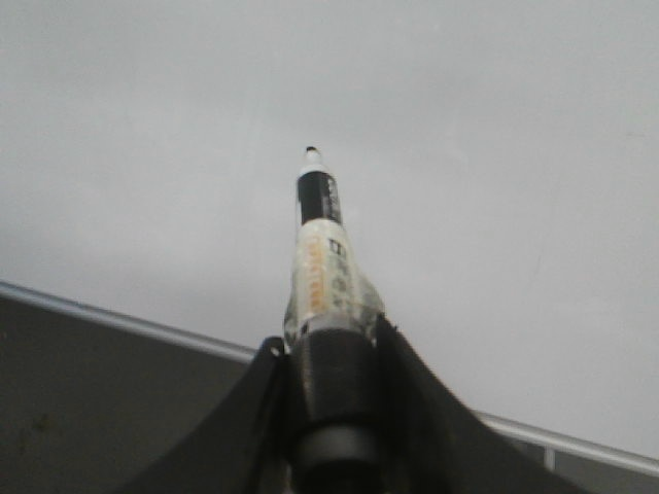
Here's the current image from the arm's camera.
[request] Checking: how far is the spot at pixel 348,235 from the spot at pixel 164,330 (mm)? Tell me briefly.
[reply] 203 millimetres
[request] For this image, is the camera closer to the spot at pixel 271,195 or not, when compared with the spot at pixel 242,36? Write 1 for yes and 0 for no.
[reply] 0
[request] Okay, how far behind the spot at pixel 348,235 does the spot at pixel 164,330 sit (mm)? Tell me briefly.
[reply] 95 millimetres behind.
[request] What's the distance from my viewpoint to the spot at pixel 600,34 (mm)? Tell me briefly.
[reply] Roughly 258 millimetres from the viewpoint.
